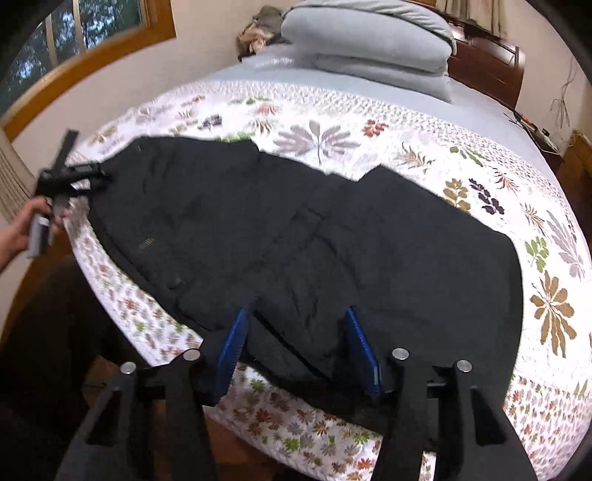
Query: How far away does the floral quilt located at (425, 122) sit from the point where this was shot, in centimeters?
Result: Roughly 46.7 centimeters.
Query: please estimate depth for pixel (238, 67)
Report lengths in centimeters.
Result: Around 89.3 centimeters.
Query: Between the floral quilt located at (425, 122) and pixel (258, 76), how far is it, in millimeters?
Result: Around 701 millimeters.
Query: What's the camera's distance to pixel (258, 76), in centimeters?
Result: Estimated at 74.2 centimeters.
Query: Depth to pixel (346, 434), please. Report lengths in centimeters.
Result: About 14.1 centimeters from the camera.
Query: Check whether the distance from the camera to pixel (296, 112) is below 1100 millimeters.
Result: yes
